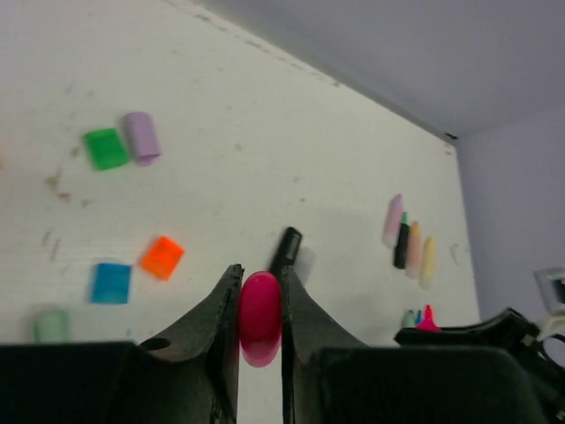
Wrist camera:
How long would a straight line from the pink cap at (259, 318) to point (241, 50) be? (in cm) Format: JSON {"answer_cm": 38.4}
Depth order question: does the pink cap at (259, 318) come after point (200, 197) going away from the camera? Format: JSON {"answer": false}
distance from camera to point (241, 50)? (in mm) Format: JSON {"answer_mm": 417}
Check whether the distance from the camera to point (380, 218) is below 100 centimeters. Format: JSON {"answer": true}
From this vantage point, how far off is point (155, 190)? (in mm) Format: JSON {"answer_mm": 314}
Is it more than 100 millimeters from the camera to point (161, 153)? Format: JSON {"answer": true}
